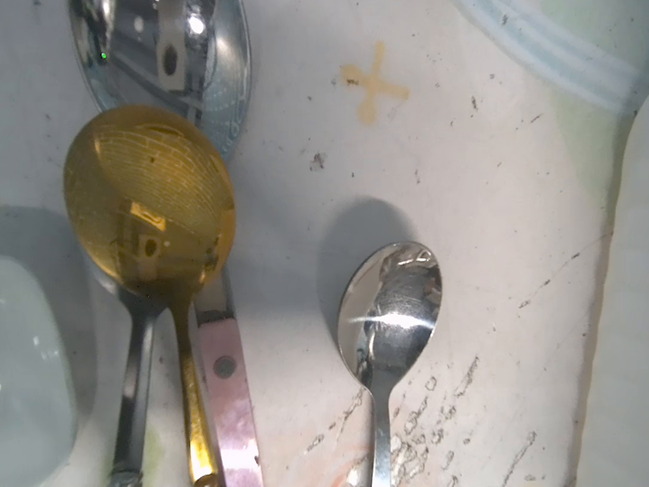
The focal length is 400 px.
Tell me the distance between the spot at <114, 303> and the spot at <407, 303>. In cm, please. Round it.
8

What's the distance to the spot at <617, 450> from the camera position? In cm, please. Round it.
15

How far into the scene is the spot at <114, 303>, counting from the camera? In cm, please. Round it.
11

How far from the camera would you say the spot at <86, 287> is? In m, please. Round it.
0.11

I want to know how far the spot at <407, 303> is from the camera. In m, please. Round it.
0.12

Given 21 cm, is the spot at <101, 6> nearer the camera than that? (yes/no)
Yes.

